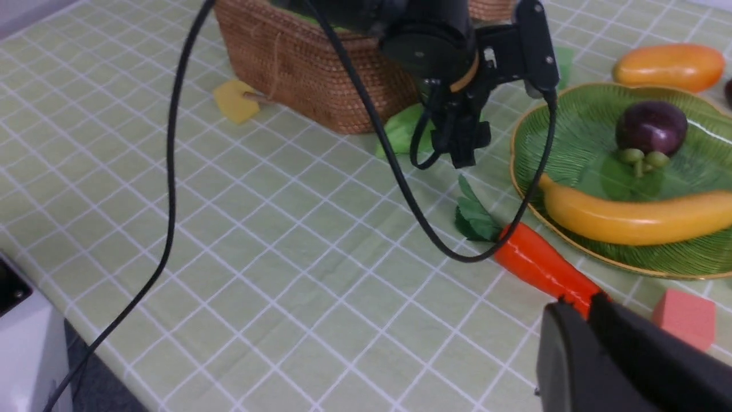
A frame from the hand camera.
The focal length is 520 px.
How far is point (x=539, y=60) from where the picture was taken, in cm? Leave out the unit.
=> 42
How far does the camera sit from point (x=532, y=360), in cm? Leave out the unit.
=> 42
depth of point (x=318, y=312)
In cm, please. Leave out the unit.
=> 46
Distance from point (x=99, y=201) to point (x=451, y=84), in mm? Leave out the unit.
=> 410
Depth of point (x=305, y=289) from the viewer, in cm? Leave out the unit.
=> 48
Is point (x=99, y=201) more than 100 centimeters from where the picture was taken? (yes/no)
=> No
